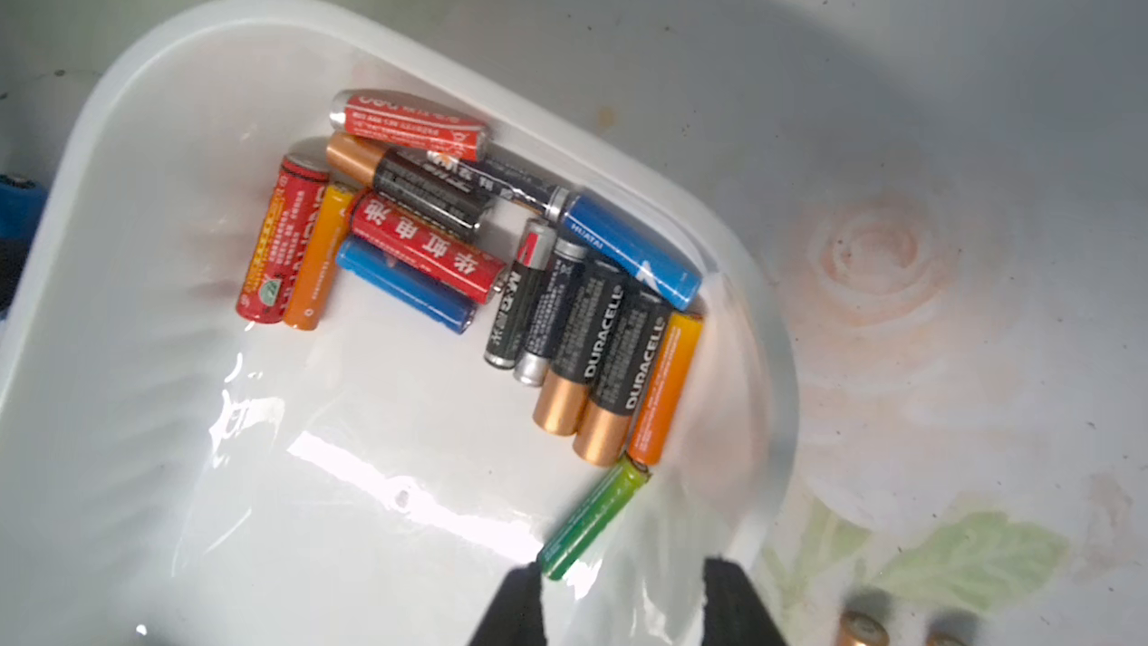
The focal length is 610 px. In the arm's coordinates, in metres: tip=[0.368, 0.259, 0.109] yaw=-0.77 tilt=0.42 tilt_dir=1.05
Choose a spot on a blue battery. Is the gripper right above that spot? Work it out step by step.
Blue battery: at (361, 257)
Spot straight below the gripper: (638, 404)
Offset right in the picture ≈ -0.084 m
Offset up in the picture ≈ 0.039 m
Picture right, in the arm's axes = (cos(yaw), sin(yaw)) = (cos(-0.77), sin(-0.77)) = (0.718, -0.696)
Picture up, in the arm's axes = (-sin(yaw), cos(yaw)) = (0.696, 0.718)
Move = offset right × picture right + offset up × picture up = -0.084 × (0.718, -0.696) + 0.039 × (0.696, 0.718) = (-0.033, 0.086) m
New position = tip + move = (0.368, 0.259) + (-0.033, 0.086) = (0.335, 0.345) m
Length of the move = √((-0.033)² + 0.086²) = 0.092 m
Lined up (within 0.02 m)? 0.092 ≥ 0.02, so no
